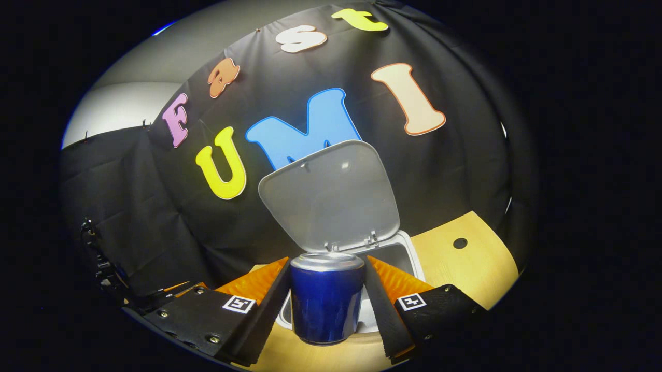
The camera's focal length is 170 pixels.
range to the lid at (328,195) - 240 millimeters
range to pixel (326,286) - 99 millimeters
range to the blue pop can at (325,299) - 95 millimeters
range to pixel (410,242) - 221 millimeters
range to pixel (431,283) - 335 millimeters
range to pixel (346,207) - 245 millimeters
